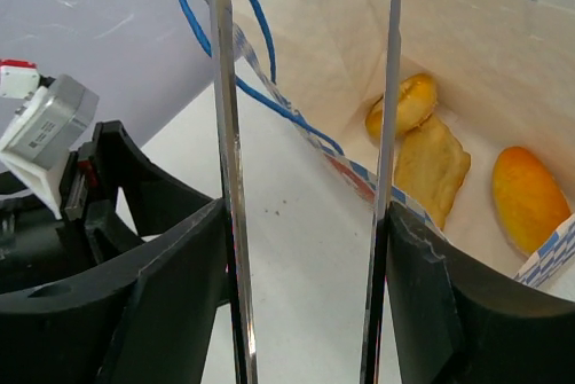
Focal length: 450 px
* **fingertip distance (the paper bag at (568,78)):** 232 millimetres.
